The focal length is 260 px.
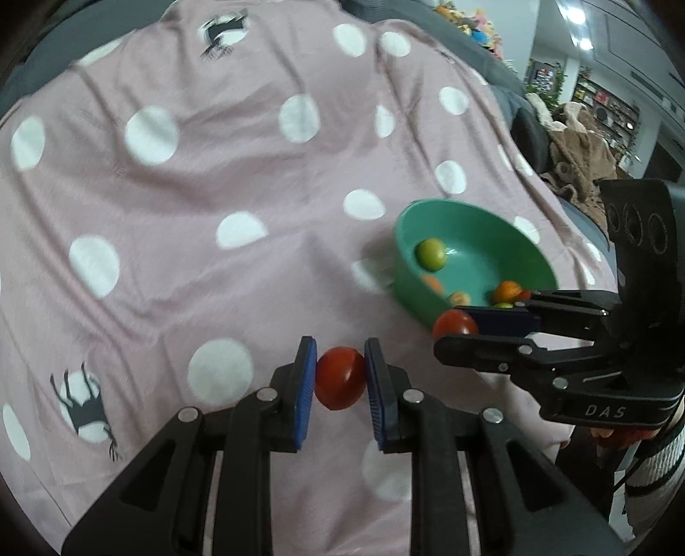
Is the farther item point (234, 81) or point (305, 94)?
point (305, 94)

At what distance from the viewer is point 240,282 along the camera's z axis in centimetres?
28.1

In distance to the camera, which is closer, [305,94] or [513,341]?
[513,341]

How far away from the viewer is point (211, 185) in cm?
28.0

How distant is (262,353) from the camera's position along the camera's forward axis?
0.782 ft

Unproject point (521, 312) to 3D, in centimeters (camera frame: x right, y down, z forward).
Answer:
(10.8, 2.0, 13.1)

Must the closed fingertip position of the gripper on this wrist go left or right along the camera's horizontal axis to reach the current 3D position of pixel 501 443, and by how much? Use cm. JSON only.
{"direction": "right", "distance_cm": 4.4}

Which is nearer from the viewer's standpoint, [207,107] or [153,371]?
[153,371]

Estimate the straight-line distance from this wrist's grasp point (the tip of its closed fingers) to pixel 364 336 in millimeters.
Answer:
119

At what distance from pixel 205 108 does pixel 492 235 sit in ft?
1.332

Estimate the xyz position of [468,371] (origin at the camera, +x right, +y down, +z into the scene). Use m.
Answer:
(0.111, 0.081, 0.203)

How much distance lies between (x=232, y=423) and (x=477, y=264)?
36.5 centimetres

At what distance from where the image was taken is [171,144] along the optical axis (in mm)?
221

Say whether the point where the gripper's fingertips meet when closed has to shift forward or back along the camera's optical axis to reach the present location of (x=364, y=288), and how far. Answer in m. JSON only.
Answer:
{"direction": "forward", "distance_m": 0.132}

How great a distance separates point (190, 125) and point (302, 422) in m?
0.314

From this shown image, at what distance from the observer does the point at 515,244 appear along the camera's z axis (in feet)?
0.988

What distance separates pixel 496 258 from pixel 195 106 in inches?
17.34

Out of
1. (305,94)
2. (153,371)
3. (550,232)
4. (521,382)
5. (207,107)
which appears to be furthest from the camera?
(550,232)

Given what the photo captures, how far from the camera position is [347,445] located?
0.601ft

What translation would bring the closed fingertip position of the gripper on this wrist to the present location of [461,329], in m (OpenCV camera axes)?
(0.065, -0.007, 0.001)

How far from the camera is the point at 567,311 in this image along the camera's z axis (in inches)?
4.63

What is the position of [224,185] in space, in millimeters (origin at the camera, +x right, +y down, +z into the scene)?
(-149, -118, 292)

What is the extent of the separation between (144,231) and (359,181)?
34.5 cm

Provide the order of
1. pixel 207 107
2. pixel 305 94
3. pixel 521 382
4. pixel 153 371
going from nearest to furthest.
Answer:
1. pixel 521 382
2. pixel 153 371
3. pixel 207 107
4. pixel 305 94

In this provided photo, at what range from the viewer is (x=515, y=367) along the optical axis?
0.097 metres

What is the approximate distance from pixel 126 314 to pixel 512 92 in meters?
1.490

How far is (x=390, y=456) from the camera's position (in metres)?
0.168
